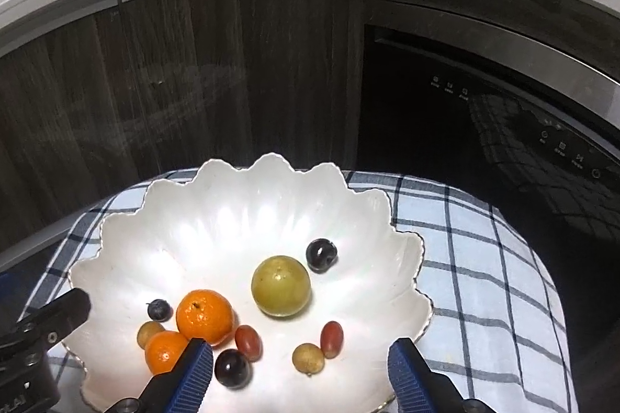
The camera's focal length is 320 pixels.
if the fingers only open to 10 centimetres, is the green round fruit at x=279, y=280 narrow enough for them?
Yep.
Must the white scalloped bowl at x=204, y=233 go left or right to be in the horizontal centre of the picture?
Right.
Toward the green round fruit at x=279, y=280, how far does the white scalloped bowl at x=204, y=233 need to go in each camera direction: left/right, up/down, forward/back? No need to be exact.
Right: 8 centimetres; down: 4 centimetres; back: 8 centimetres.
